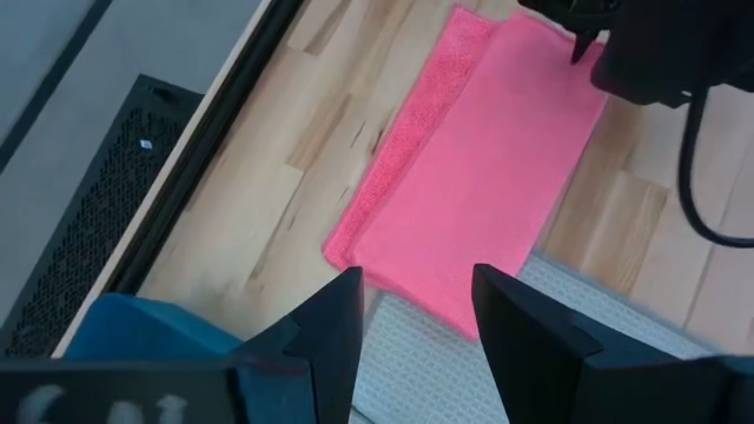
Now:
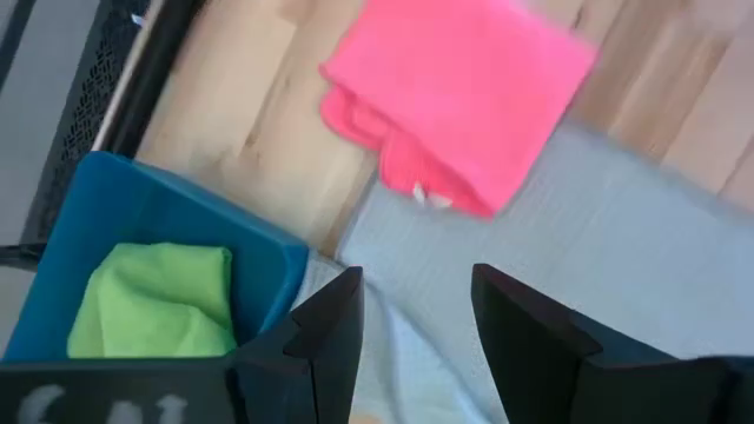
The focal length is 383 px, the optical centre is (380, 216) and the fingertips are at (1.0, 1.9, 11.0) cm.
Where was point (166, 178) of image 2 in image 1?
[168, 314]
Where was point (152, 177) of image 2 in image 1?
[155, 316]
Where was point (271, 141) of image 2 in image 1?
[274, 273]
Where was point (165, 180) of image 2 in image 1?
[167, 318]
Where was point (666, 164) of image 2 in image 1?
[634, 299]
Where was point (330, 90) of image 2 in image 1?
[332, 231]
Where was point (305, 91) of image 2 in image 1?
[310, 227]
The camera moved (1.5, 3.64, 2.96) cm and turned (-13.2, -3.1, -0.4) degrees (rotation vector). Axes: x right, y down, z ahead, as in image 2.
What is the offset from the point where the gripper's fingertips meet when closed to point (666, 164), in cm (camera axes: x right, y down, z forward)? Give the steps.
Same point in image 1: (634, 299)
Lens distortion: small
With the camera's turn undone = (634, 299) rotated by (13.2, 3.1, 0.4) degrees = (658, 213)
Parallax in y = 213 − 164 = 49 px
Pixels from centre = 213 − 216 = -3 px
Depth = (focal length × move down − pixels from centre × move ahead) / parallax = (383 × 3.64 − (-3) × 2.96) / 49 = (1394.12 − (-8.88)) / 49 = 1403 / 49 = 28.6 cm
Right of the camera ≈ 21.7 cm
Down from the camera ≈ -3.9 cm
From the fingertips = (right, down, depth) − fingertips = (21.7, -3.9, 28.6) − (1.0, 1.9, 11.0) = (20.7, -5.8, 17.6) cm
Between the fingers? no
